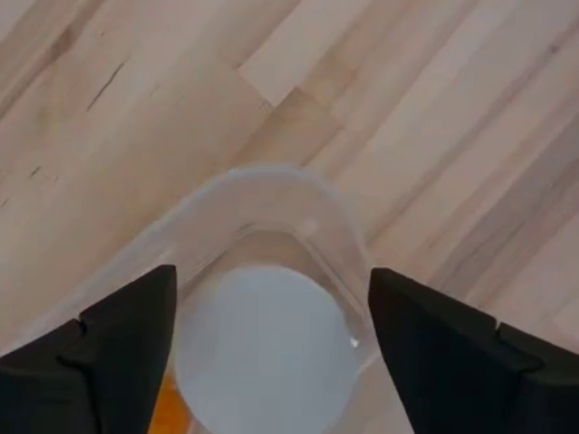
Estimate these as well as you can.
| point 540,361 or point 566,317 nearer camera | point 540,361 |
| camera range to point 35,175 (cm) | 17 |
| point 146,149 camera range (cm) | 17 |
